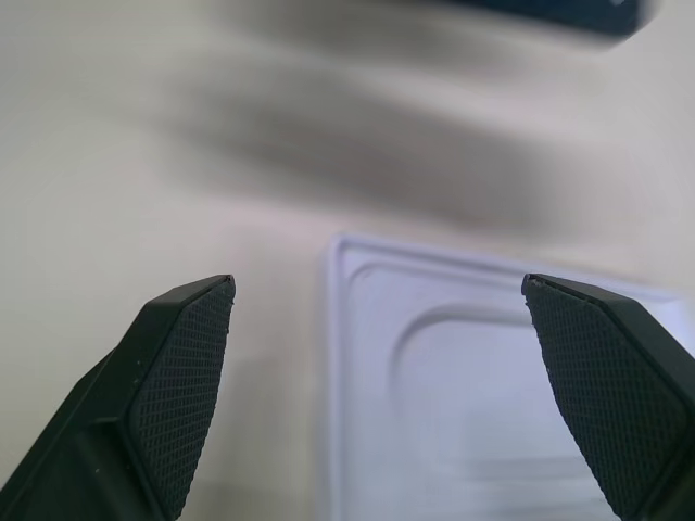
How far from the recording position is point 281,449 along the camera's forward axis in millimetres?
110

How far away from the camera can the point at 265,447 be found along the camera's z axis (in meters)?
0.108

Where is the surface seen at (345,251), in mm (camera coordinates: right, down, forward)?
(2, -3, 143)

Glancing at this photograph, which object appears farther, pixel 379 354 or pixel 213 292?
pixel 379 354

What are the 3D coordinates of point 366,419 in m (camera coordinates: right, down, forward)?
(0.007, 0.046, 0.122)

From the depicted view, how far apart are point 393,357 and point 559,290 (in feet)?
0.191

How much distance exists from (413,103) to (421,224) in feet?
0.207

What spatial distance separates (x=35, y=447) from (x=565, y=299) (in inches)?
3.56

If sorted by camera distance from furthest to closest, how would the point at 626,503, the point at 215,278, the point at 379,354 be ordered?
the point at 379,354 → the point at 215,278 → the point at 626,503

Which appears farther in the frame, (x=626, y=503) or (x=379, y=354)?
(x=379, y=354)

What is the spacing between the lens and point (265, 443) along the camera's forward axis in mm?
109

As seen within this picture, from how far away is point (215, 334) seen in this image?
0.089 m

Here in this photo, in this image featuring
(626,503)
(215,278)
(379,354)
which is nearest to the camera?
(626,503)

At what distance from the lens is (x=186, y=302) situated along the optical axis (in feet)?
0.249

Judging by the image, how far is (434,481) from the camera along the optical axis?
120 mm

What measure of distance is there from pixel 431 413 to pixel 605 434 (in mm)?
62

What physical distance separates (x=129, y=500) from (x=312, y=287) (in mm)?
81

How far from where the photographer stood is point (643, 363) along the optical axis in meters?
0.063

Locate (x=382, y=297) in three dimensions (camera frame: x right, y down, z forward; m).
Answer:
(0.014, 0.013, 0.140)

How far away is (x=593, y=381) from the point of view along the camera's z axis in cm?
7.4

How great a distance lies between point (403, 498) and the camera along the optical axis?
0.115 meters

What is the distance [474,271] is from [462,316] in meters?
0.019

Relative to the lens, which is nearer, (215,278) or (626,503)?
(626,503)
